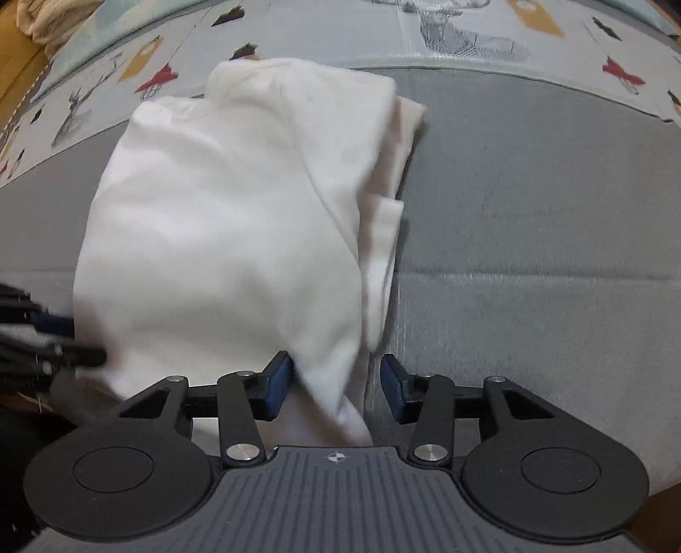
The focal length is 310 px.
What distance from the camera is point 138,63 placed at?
1.178 feet

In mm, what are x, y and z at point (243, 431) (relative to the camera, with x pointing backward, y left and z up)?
(-65, 21, -32)

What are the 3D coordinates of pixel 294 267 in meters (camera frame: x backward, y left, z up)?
(-0.135, 0.017, 0.009)

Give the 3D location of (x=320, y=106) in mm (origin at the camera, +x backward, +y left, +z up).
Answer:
(-154, 8, 98)

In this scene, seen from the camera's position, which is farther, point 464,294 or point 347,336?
point 464,294

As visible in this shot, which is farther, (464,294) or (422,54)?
(422,54)

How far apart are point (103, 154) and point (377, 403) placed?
410mm

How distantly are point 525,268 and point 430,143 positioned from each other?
0.113 meters

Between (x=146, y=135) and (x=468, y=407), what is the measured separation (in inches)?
10.22

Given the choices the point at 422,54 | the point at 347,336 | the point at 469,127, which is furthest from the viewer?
the point at 422,54

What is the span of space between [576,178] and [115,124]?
511 millimetres

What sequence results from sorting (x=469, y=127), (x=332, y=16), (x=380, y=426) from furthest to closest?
1. (x=332, y=16)
2. (x=469, y=127)
3. (x=380, y=426)

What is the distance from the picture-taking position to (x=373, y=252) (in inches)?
6.35

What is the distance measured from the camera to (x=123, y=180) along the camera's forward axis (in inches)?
7.05

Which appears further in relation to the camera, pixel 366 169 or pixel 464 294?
pixel 464 294

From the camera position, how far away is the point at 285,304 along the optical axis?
5.37 inches

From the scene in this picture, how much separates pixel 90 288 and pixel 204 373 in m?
0.104

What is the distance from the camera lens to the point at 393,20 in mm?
270

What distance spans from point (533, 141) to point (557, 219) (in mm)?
72

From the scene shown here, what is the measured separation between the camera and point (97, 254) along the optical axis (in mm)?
167

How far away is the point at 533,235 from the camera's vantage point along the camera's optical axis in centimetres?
18.0

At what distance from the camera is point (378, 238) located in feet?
0.534

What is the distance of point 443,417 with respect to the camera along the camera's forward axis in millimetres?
71
